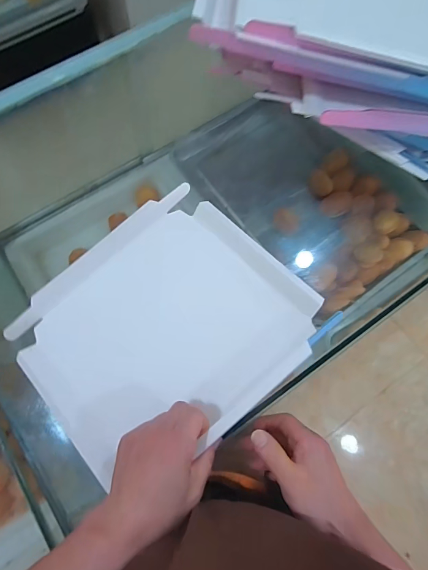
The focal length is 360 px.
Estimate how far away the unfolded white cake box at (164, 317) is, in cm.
44.5
